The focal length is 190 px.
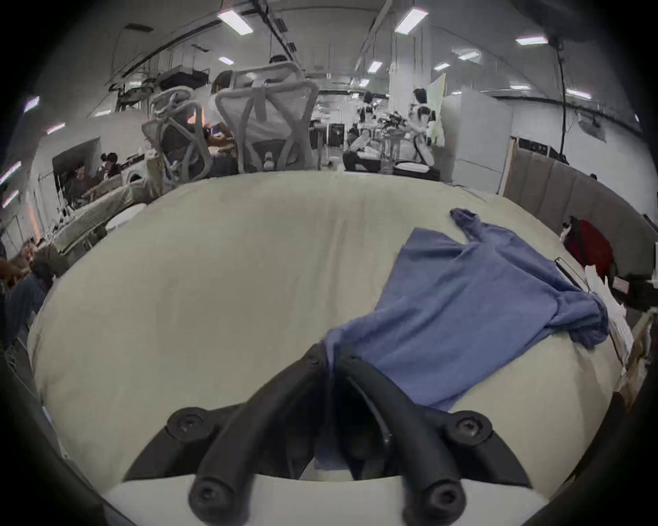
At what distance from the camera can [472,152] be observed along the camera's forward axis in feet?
6.92

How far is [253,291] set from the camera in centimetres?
23.8

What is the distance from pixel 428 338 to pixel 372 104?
3.86 metres

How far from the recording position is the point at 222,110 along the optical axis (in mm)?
651

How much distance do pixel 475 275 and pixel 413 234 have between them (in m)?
0.14

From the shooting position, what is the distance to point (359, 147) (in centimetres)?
316.2

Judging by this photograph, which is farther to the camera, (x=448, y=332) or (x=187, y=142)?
(x=187, y=142)

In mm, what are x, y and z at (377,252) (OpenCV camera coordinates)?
(78, -18, 313)

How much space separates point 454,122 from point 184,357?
3.63 metres

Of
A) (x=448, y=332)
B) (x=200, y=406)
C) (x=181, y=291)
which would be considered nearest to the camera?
(x=200, y=406)

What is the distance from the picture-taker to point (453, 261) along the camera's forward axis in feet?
0.91

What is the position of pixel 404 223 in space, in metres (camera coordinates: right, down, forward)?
(0.168, -0.092, 0.413)

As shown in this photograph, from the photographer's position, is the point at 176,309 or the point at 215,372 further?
the point at 176,309

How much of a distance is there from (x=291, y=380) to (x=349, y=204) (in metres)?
0.47

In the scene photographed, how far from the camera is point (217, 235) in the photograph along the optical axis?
0.36 meters

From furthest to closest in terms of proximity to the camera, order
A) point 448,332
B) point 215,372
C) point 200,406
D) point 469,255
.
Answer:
point 469,255
point 448,332
point 215,372
point 200,406

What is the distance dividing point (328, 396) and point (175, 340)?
0.20 m

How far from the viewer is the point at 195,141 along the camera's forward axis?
0.92 m

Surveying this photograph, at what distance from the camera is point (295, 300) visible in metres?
0.23

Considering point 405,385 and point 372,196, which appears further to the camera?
point 372,196

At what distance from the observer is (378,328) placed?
0.17 meters

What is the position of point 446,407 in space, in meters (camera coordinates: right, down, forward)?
(0.104, 0.129, 0.122)

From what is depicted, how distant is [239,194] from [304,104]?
55.5 cm
